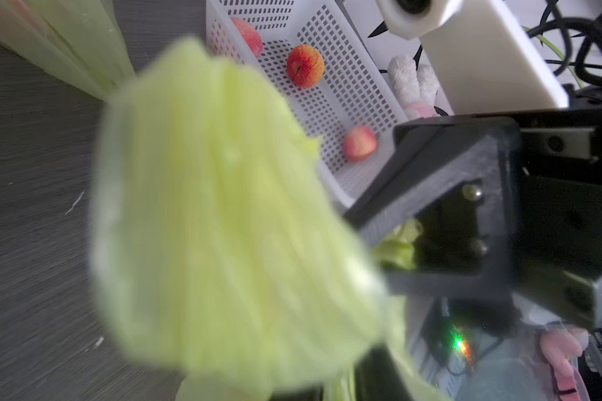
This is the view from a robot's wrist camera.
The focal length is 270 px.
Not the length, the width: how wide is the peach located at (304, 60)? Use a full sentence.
The real width of the peach located at (304, 60) is roughly 6.5cm.

